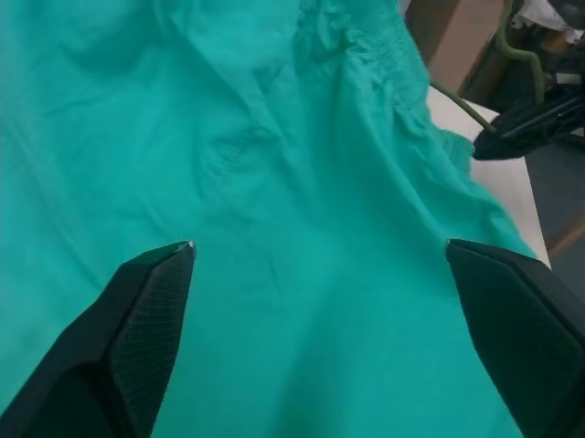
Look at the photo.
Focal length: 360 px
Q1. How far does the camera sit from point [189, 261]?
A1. 10.1 cm

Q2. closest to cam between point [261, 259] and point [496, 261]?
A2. point [496, 261]

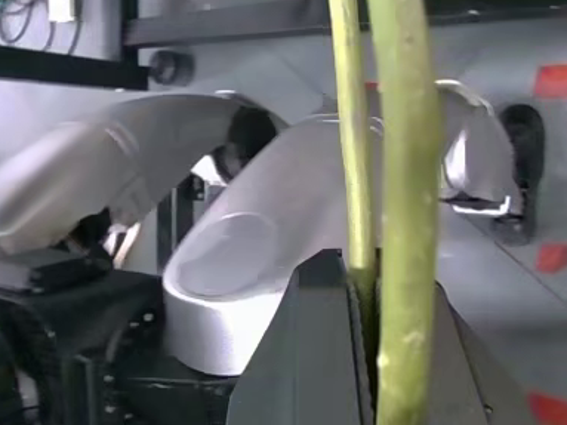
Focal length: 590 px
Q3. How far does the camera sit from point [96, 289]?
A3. 29.6 cm

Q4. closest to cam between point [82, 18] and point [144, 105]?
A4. point [144, 105]

